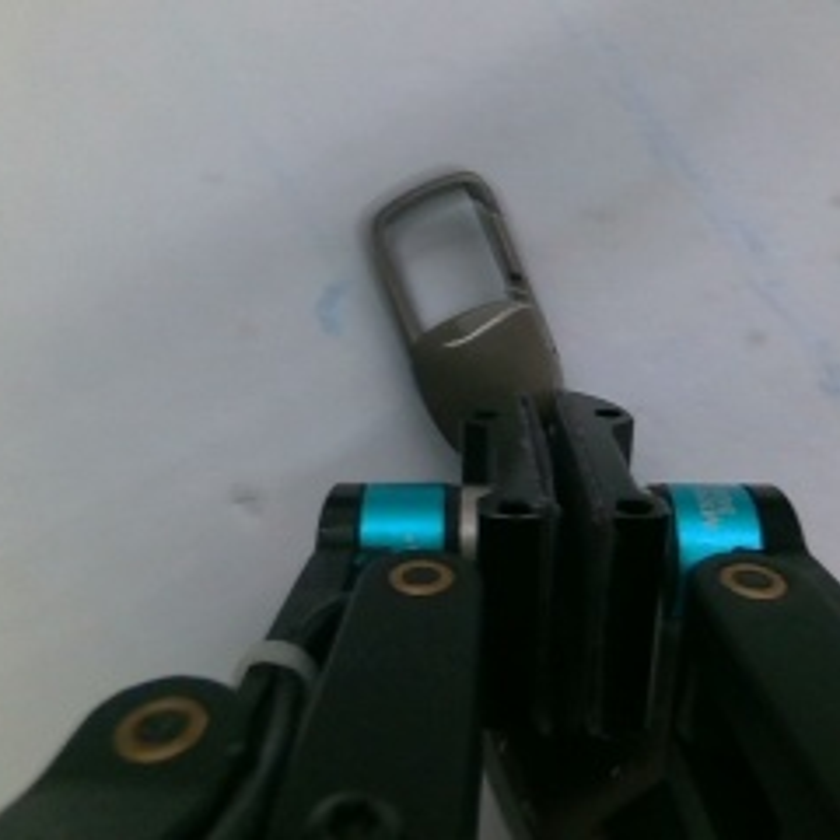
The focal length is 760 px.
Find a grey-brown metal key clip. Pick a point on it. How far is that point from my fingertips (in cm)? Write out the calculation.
Where the fingertips would meet: pixel (534, 463), depth ≈ 11.2 cm
Grey-brown metal key clip: pixel (484, 358), depth ≈ 9.4 cm
Ahead = object depth - fingertip depth = 9.4 - 11.2 = -1.8 cm
Right of the fingertips ≈ -0.8 cm
Down from the fingertips ≈ -1.4 cm
Distance = √(ahead² + right² + down²) = √((-1.8)² + (-0.8)² + (-1.4)²) = 2.4 cm
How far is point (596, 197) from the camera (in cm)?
11.7
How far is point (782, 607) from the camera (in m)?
0.068
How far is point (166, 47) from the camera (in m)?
0.126
